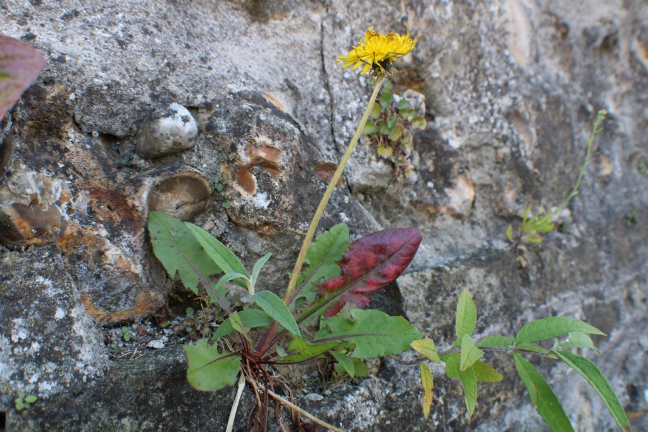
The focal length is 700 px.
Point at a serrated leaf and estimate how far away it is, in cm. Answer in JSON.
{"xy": [369, 267], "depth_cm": 34.2}
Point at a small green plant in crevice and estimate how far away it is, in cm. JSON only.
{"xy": [546, 219], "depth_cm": 43.7}
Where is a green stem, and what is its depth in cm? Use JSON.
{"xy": [316, 220], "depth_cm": 31.8}
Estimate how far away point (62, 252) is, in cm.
32.2
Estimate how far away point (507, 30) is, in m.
0.482
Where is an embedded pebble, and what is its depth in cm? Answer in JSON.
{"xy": [167, 133], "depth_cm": 34.1}
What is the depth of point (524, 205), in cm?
46.1
